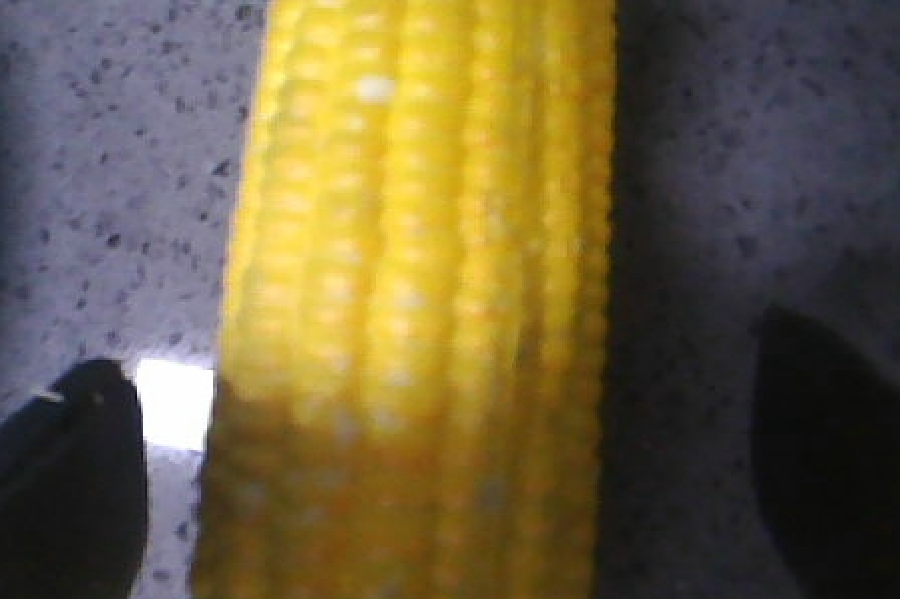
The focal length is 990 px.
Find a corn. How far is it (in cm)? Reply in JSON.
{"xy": [398, 477], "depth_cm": 10.3}
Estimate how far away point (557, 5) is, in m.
0.12
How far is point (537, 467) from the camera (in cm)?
10.9
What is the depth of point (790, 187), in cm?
14.5
